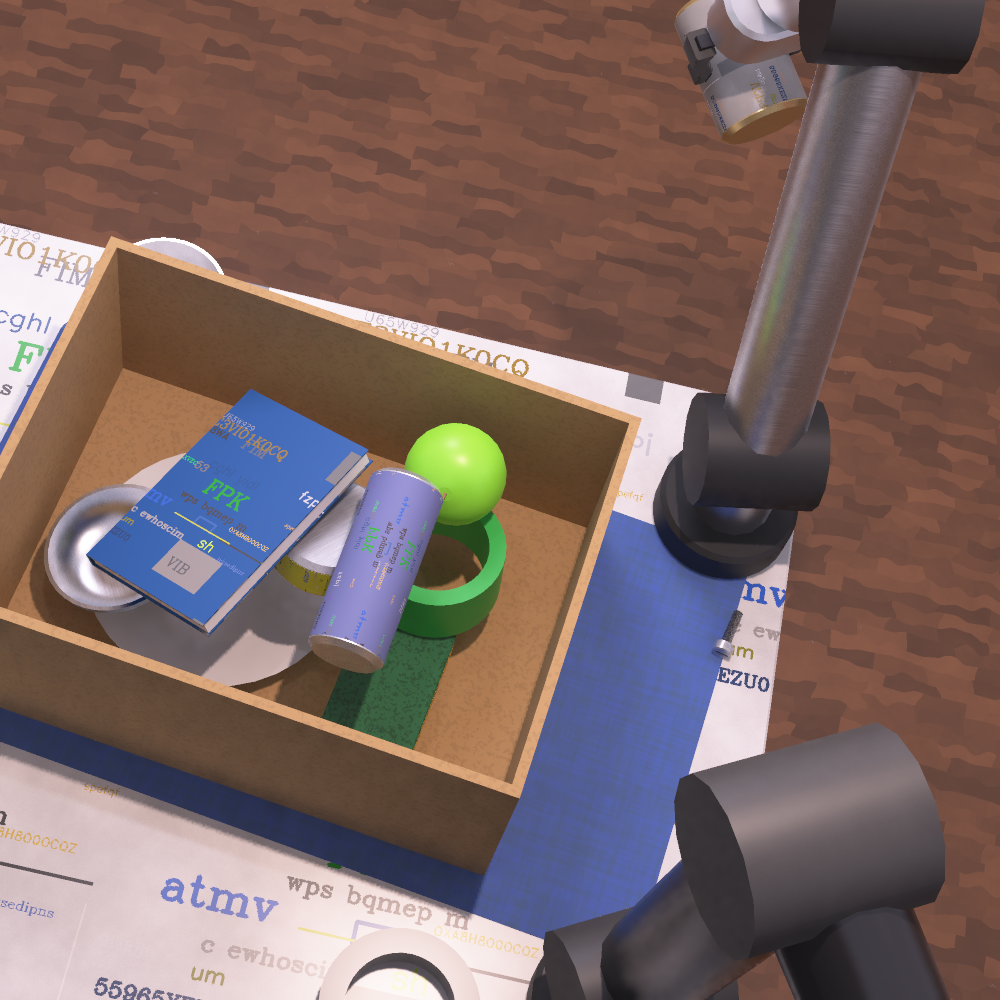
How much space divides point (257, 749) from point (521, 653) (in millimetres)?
246

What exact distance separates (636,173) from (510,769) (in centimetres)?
145.5

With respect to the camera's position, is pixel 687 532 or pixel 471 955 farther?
pixel 687 532

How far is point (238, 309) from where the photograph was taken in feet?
4.716

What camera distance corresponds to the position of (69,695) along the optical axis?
1360 mm

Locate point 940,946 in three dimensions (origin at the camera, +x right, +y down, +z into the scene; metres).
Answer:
(0.500, 0.507, 2.258)

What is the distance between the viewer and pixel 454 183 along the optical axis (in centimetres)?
265.0

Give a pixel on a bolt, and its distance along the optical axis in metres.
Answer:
(725, 644), 1.513 metres

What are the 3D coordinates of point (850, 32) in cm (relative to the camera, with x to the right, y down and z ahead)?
(20.9, -27.9, 118.7)

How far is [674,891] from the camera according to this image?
3.540ft

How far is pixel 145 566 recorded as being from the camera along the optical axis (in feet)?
4.468

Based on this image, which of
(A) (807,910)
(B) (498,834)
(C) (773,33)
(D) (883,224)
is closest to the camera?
(A) (807,910)

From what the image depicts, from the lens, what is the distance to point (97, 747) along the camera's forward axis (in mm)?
1422

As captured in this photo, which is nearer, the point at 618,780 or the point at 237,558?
the point at 237,558

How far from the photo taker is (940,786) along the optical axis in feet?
7.704

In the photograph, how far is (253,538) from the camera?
135.8 centimetres

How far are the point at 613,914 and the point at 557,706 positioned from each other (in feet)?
0.745

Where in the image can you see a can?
[376,570]

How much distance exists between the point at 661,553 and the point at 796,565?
0.931 metres
